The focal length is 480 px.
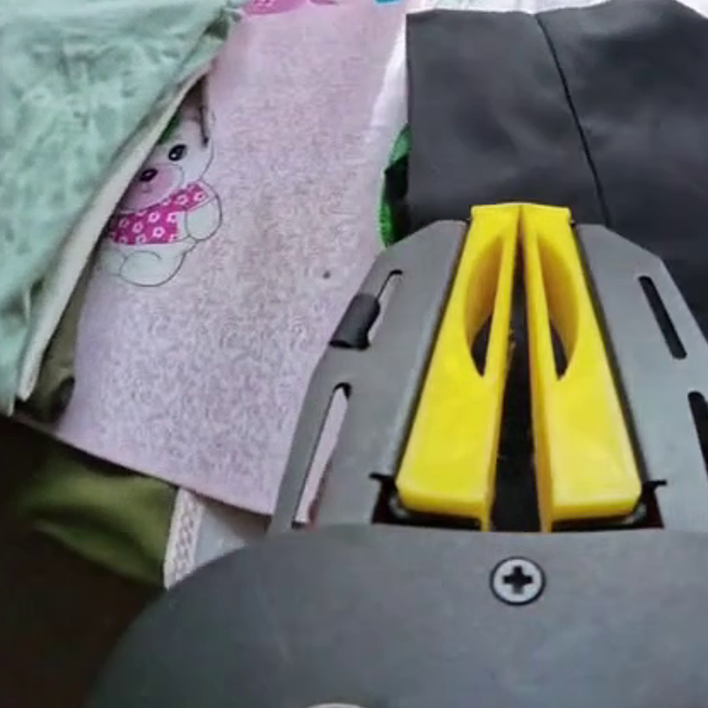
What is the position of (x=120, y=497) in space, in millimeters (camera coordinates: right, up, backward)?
(-164, -104, -324)

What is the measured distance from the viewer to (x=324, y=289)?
309mm

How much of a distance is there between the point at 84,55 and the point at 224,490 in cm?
36.7

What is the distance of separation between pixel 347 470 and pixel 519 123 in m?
0.283

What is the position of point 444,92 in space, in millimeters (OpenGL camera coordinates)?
(57, 181, -298)

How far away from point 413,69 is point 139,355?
11.57 inches

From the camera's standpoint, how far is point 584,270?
9.2cm

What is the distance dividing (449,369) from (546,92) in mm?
299

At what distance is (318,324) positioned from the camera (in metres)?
0.302

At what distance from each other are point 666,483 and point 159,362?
13.37 inches

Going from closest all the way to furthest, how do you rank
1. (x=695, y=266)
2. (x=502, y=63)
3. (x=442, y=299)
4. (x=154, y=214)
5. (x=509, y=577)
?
(x=509, y=577)
(x=442, y=299)
(x=695, y=266)
(x=502, y=63)
(x=154, y=214)

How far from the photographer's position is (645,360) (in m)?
0.074

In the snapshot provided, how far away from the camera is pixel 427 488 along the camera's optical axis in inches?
2.81

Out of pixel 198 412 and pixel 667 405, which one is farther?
pixel 198 412

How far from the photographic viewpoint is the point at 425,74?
31.1cm

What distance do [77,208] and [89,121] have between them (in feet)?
0.256

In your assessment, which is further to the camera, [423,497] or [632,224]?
[632,224]

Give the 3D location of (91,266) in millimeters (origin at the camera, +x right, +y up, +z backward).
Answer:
(-222, 57, -379)

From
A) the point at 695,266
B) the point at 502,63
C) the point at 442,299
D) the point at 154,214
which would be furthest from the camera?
the point at 154,214

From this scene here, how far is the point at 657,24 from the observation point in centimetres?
30.0

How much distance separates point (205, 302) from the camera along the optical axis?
353 mm

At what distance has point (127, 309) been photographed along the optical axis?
1.181ft

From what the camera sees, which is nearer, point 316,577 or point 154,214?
point 316,577
